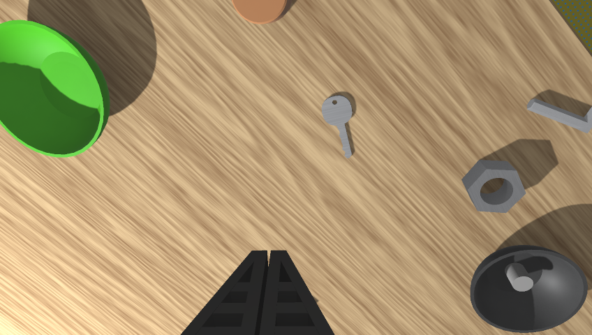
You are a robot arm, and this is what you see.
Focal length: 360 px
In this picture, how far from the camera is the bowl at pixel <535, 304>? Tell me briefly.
About 335 mm.
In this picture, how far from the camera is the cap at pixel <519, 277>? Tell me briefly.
About 315 mm.
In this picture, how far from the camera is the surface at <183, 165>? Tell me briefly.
About 355 mm.
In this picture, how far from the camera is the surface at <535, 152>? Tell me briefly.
About 294 mm.
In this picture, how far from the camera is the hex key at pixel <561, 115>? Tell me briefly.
About 272 mm.
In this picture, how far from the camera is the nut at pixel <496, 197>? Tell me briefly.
About 304 mm.
